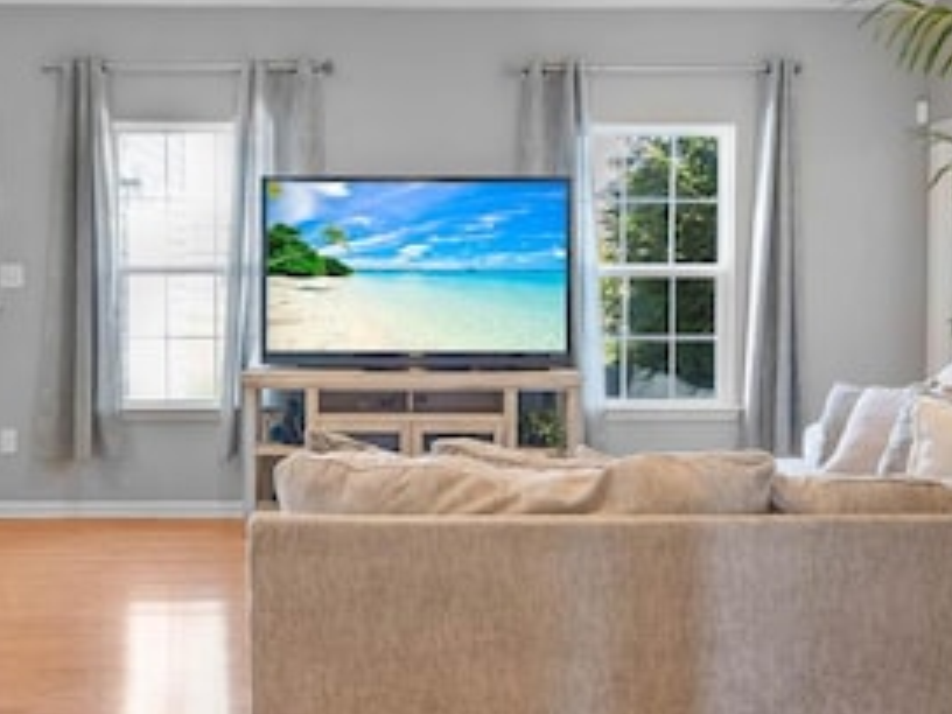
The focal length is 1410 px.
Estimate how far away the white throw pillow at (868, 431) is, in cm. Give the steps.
Edges: (887, 387), (848, 476)
Real size ≈ 31.7 cm
Apparent size = sqrt((887 - 848)^2 + (476 - 387)^2) = 97 px
Depth = focal length * real size / apparent size = 1410 * 31.7 / 97 = 460.8 cm
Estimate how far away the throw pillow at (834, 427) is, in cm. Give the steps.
Edges: (850, 382), (805, 466)
Real size ≈ 34.7 cm
Apparent size = sqrt((850 - 805)^2 + (466 - 382)^2) = 95 px
Depth = focal length * real size / apparent size = 1410 * 34.7 / 95 = 515.0 cm
